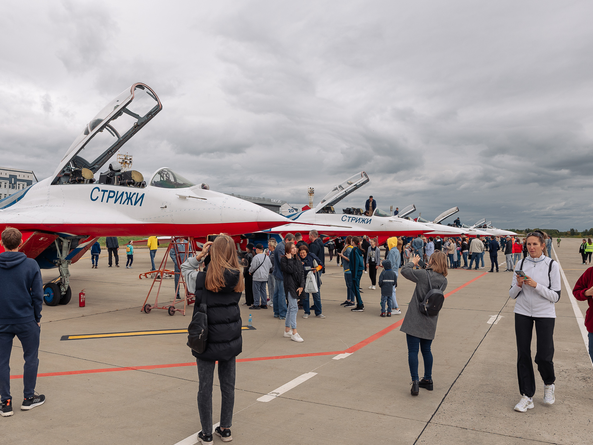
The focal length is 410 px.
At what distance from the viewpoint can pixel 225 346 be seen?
328cm

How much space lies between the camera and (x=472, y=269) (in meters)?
22.7

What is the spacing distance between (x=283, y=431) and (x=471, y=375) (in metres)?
2.77

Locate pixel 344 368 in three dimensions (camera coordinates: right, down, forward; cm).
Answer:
(62, 191, 534)

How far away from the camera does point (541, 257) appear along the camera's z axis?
4.25 metres

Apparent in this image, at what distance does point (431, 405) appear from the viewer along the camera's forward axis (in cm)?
419

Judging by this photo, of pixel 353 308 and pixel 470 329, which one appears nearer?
pixel 470 329

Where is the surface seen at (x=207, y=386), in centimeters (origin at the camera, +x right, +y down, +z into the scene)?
(-72, 133, 331)

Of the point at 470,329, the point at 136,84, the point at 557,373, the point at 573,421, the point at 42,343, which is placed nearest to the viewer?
the point at 573,421

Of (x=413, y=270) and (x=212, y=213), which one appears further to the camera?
(x=212, y=213)

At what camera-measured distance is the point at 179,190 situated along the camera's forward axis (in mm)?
8744

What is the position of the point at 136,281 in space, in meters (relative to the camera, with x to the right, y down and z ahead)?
(-5.95, 2.19, 15.25)

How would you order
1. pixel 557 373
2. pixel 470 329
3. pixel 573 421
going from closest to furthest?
1. pixel 573 421
2. pixel 557 373
3. pixel 470 329

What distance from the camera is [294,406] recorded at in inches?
161

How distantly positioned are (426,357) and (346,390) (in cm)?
97

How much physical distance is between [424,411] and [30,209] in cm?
1010

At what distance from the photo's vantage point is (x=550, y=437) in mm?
3525

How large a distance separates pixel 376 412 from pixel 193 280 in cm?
247

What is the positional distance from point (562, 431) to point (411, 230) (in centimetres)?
2063

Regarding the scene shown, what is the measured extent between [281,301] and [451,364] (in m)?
3.95

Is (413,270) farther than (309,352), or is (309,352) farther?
(309,352)

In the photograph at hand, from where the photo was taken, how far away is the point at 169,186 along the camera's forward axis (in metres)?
8.86

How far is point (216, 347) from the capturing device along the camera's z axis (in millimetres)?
3255
